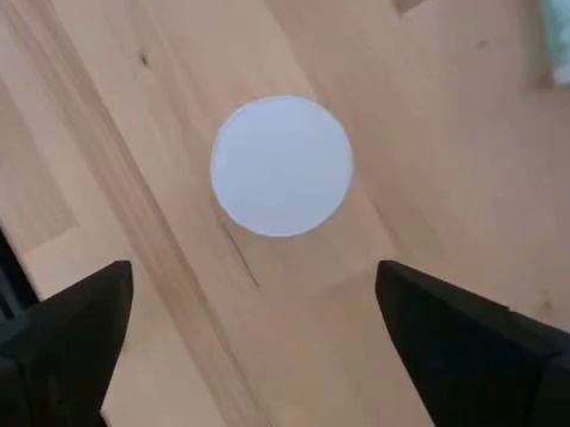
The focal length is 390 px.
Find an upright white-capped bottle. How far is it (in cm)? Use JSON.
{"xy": [280, 166], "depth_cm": 12.4}
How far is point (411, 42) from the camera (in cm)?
17.2
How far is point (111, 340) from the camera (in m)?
0.087
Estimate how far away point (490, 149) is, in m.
0.171
